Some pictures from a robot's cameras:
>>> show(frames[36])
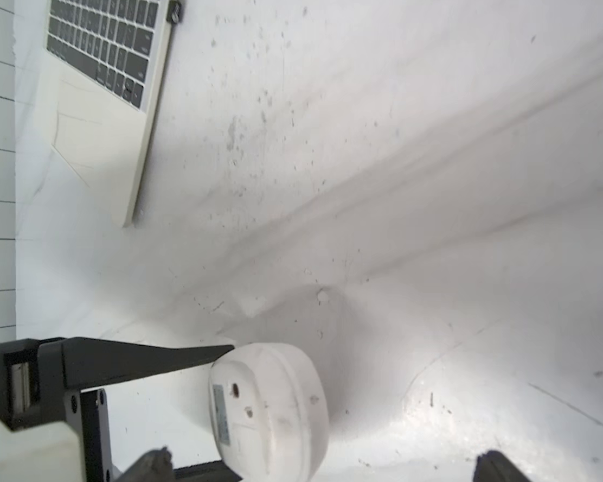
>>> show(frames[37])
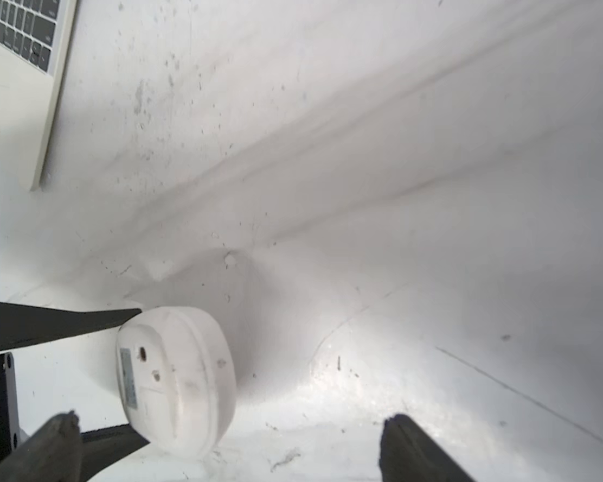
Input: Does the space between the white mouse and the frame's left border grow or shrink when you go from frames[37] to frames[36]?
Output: grow
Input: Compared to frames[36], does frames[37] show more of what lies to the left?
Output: no
